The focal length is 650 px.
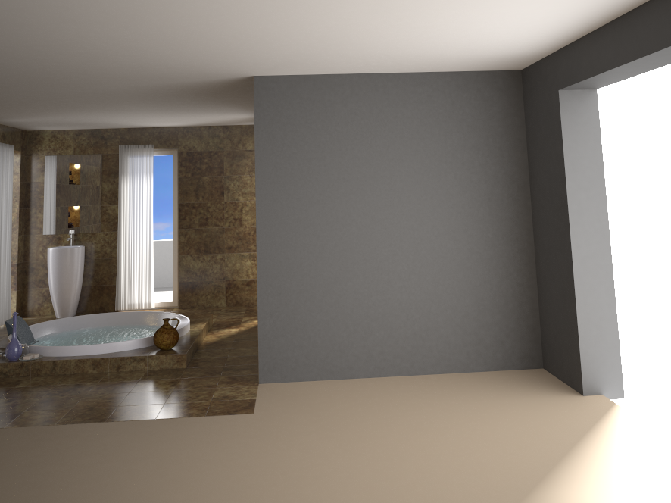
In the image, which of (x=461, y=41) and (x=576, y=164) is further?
(x=576, y=164)

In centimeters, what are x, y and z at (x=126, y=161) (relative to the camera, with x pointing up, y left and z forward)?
(123, 291, 904)

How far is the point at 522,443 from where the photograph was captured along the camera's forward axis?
417 cm

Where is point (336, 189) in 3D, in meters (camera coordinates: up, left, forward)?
(0.52, -0.01, 5.50)

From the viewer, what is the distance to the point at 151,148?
9057 mm

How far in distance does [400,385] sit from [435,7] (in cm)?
305

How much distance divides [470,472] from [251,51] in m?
2.91

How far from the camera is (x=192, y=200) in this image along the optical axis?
30.2 ft

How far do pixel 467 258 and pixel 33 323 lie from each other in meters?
5.82

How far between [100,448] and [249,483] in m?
1.13

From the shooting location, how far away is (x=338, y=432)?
4.45m

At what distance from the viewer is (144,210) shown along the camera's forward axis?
913 centimetres

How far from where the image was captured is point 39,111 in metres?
7.12

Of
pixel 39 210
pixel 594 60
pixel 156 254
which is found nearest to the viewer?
pixel 594 60

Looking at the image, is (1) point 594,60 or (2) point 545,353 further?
(2) point 545,353

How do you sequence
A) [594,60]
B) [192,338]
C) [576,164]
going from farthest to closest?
[192,338]
[576,164]
[594,60]

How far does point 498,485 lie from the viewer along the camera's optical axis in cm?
364

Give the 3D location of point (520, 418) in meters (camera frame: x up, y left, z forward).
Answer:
(-1.05, -1.20, 4.59)

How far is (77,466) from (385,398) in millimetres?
2099

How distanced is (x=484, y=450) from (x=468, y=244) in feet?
6.36

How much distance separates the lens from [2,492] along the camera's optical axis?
377 centimetres

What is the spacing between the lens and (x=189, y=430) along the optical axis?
4.59 m

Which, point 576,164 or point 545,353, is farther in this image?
point 545,353
